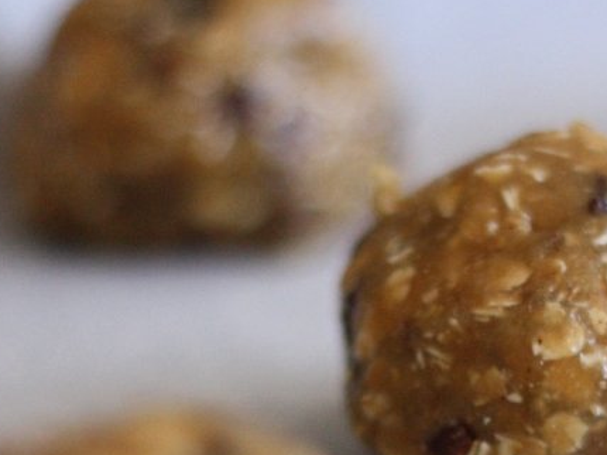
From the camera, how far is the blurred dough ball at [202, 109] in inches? 12.7 in.
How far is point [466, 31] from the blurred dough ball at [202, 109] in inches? 3.6 in.
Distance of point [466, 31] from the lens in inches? 16.1 in.
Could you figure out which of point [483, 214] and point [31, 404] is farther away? Point [31, 404].
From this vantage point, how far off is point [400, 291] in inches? 10.0 in.
